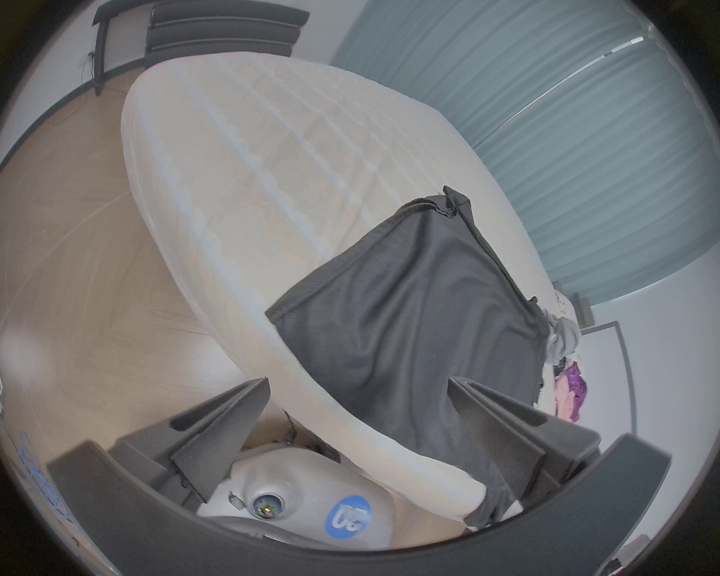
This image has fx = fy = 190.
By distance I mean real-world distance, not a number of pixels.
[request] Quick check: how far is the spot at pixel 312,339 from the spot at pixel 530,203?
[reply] 179.4 cm
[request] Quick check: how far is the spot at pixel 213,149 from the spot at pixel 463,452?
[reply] 43.5 cm
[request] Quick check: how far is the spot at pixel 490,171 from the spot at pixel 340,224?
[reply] 163.6 cm
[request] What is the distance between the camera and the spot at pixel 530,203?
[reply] 111.7 cm
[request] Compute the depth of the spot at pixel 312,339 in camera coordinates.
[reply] 14.1 cm
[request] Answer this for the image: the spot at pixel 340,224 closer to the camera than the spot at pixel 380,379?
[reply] no
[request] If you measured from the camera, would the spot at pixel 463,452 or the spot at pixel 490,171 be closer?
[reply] the spot at pixel 463,452
